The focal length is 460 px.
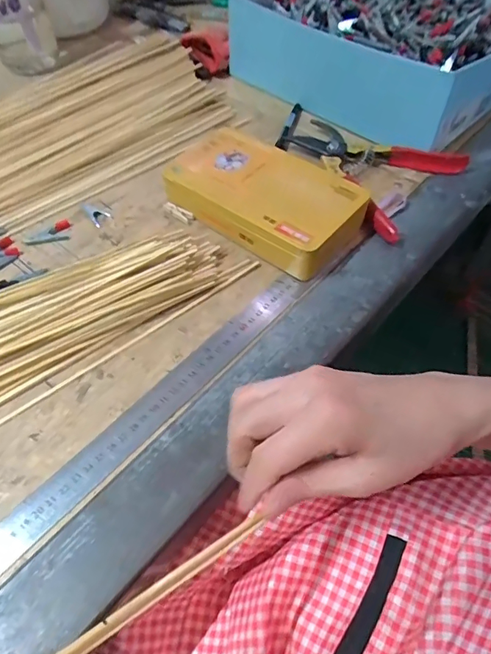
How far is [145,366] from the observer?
365 millimetres

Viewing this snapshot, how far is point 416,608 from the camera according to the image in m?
0.296

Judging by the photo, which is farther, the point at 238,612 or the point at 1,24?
the point at 1,24

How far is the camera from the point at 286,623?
12.84 inches

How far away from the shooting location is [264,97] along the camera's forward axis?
22.68 inches

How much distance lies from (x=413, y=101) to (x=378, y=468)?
480 mm

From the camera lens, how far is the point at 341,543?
1.085 ft

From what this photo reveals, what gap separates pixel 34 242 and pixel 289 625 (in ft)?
1.286

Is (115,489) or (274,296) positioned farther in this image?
(274,296)

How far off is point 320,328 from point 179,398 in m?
0.129

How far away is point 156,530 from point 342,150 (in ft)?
1.361

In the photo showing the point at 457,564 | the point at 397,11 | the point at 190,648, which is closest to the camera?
the point at 457,564

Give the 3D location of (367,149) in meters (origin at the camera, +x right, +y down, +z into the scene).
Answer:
(0.134, -0.194, 0.499)

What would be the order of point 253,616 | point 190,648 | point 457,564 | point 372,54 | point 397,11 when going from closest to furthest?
point 457,564
point 253,616
point 190,648
point 372,54
point 397,11

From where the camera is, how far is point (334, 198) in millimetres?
425

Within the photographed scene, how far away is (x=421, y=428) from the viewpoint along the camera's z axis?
0.782 ft

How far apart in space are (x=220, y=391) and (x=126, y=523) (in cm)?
11.1

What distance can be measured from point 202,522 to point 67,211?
32.9 cm

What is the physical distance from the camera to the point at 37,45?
2.091 feet

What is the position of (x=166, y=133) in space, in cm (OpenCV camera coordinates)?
(-9.7, -23.8, 55.8)

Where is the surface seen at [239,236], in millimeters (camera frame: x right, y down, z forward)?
(-6, -85, 427)

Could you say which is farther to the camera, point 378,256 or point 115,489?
point 378,256

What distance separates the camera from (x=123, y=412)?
0.343 m
